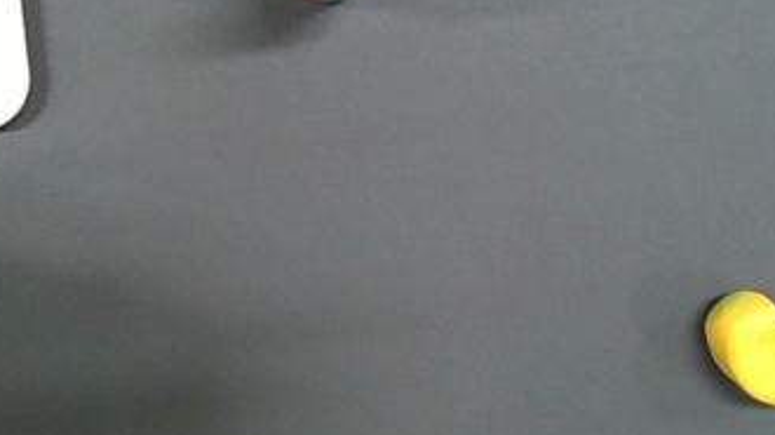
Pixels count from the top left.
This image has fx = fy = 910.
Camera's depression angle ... 83 deg
